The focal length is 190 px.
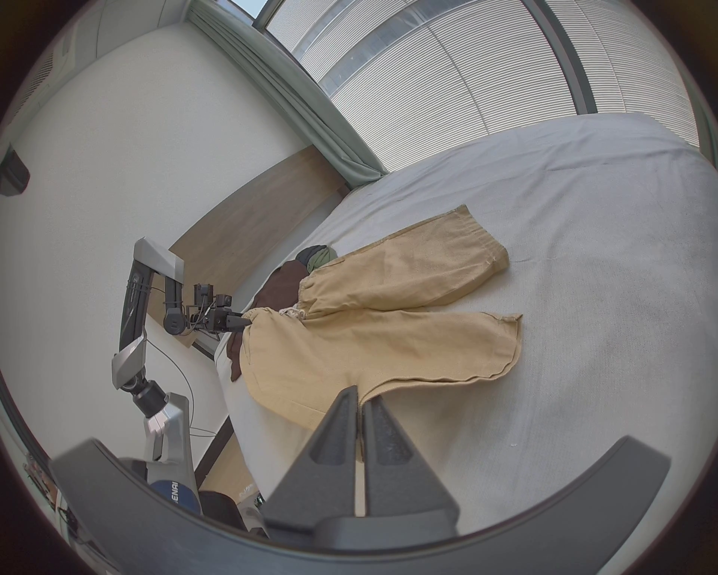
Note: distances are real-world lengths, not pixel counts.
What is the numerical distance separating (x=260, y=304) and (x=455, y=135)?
4.419 feet

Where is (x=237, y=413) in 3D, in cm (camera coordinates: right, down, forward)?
(-28.0, 29.2, 35.8)

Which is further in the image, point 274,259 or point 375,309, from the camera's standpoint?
point 274,259

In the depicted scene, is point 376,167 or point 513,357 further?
point 376,167

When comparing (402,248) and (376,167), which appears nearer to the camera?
(402,248)

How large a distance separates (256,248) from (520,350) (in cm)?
114.1

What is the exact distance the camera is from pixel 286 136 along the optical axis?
1121mm

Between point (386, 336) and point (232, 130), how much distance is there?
1.481 metres

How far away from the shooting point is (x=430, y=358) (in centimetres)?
19.6

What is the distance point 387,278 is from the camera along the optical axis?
0.357 meters

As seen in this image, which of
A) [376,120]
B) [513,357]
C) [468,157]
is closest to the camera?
[513,357]

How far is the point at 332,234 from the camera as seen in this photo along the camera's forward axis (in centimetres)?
81.8

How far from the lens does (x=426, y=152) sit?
3.461ft

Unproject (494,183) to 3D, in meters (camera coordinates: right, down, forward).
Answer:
(0.338, -0.256, 0.380)

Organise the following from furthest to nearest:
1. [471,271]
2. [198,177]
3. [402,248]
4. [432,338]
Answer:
1. [198,177]
2. [402,248]
3. [471,271]
4. [432,338]

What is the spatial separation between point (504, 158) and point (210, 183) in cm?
135.3

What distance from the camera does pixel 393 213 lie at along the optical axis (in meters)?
0.595

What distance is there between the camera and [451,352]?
18.5cm

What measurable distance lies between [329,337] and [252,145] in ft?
4.396

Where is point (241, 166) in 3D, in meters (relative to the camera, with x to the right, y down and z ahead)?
(-0.702, -0.737, 0.948)

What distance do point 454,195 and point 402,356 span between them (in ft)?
1.469

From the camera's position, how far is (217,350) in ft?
2.449

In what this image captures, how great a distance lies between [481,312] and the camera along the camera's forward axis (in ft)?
0.689
